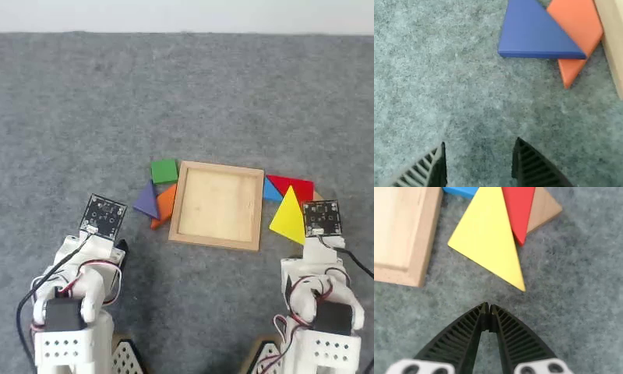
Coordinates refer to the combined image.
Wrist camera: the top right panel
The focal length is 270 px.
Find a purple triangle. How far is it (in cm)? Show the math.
Location: (535, 33)
Endpoints: (506, 57), (551, 16)
Span in the image = sqrt((551 - 506)^2 + (57 - 16)^2) = 61 px
Actual span: about 3.3 cm
Distance = focal length * actual span / span in the image = 270 * 3.3 / 61 = 14.6 cm
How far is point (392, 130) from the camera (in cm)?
16.1
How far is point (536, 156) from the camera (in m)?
0.107
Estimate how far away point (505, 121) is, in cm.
15.0
